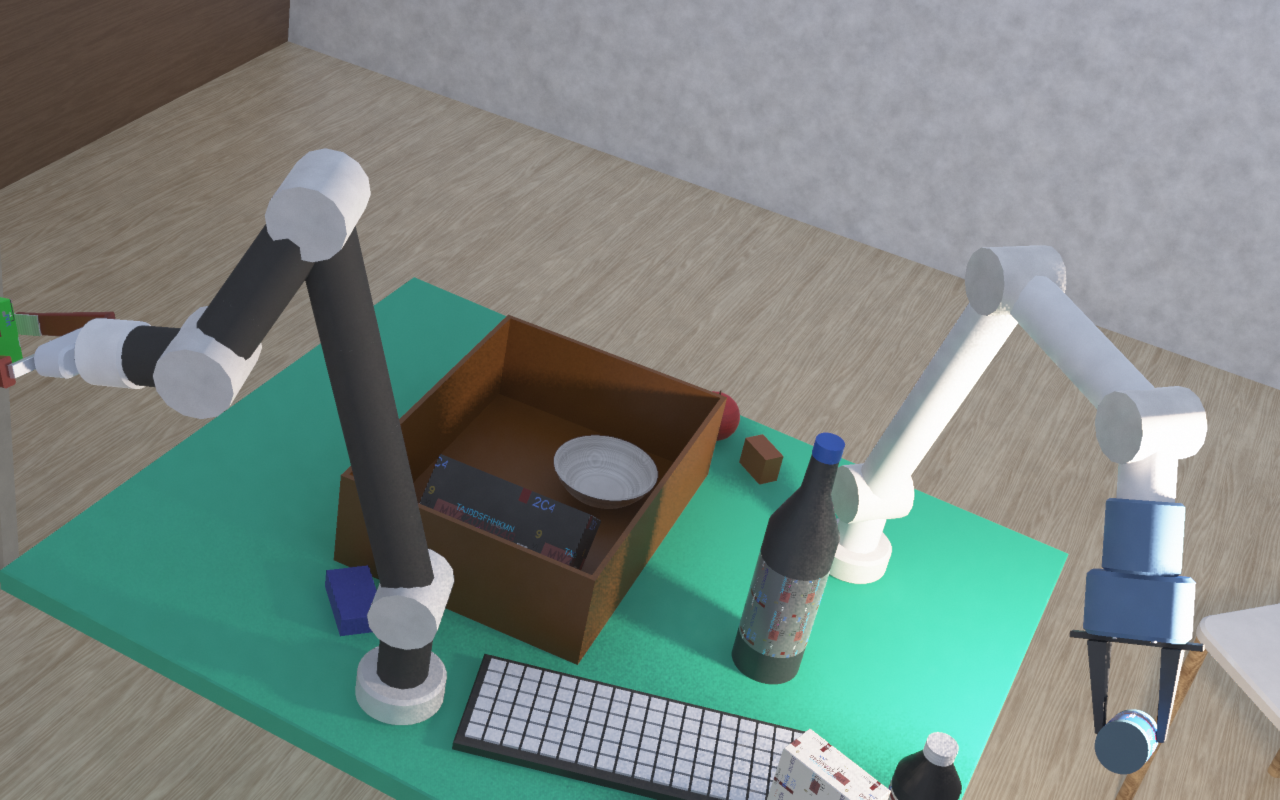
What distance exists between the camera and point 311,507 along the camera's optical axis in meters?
1.840

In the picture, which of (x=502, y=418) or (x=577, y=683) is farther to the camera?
(x=502, y=418)

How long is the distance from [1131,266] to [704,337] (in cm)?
122.8

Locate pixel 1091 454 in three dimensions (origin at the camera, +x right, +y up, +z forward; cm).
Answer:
(111.0, -13.4, 394.4)

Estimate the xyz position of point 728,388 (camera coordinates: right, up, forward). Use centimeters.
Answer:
(21.5, 2.8, 390.5)

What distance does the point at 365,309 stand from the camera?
1364 millimetres

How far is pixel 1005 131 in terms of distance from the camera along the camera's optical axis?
4.329 m

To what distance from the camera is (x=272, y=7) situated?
4.953m

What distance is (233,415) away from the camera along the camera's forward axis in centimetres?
195.5

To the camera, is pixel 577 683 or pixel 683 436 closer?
pixel 577 683

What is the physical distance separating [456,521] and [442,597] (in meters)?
0.153

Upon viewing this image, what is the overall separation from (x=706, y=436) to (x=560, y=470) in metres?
0.181

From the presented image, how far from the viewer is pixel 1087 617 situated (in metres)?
1.472

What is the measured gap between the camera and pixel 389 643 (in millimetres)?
1538

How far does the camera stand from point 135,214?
4.090 meters

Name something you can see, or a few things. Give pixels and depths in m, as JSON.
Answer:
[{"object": "bottle", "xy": [1126, 741], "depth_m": 1.406}, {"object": "box", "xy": [350, 598], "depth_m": 1.693}]

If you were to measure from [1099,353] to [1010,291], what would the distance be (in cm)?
10.6

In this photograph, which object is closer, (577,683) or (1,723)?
(577,683)
